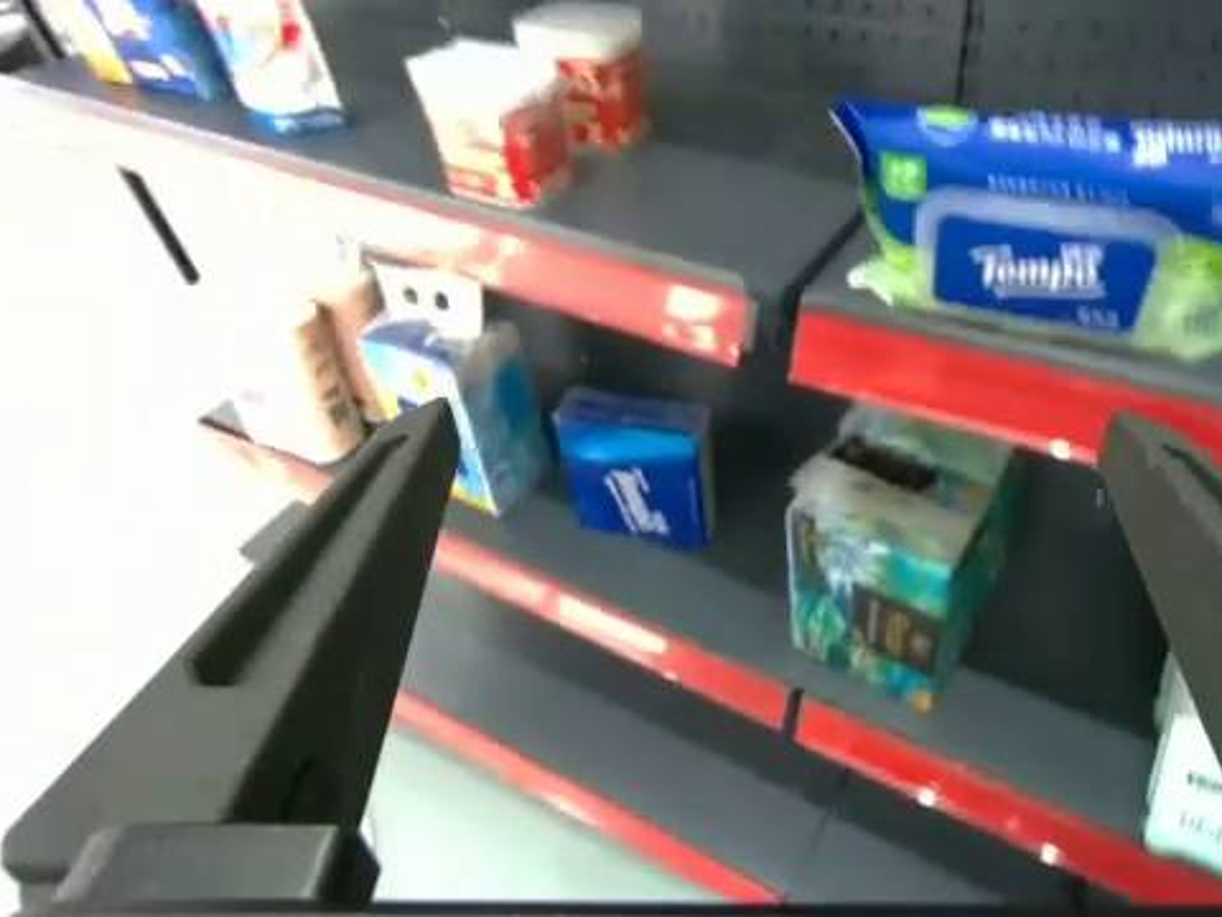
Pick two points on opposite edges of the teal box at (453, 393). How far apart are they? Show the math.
Actual span ~ 18.9 cm
Edges: (431, 321), (490, 511)
Apparent span = sqrt((490 - 431)**2 + (511 - 321)**2) = 199 px
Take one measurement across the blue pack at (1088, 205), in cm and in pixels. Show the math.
Actual span ~ 9.1 cm
Edges: (1081, 331), (1094, 117)
Apparent span = sqrt((1094 - 1081)**2 + (331 - 117)**2) = 214 px
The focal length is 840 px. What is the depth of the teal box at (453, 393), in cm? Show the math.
Distance = focal length * actual span / apparent span = 840 * 18.9 / 199 = 79.8 cm
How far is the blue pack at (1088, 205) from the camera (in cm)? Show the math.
Distance = focal length * actual span / apparent span = 840 * 9.1 / 214 = 35.7 cm
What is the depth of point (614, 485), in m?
0.76
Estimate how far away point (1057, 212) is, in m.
0.35
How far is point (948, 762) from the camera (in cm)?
63.1
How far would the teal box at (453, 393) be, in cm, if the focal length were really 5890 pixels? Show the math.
Distance = focal length * actual span / apparent span = 5890 * 18.9 / 199 = 559.4 cm
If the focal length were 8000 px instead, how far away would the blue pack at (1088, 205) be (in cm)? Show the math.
Distance = focal length * actual span / apparent span = 8000 * 9.1 / 214 = 340.2 cm
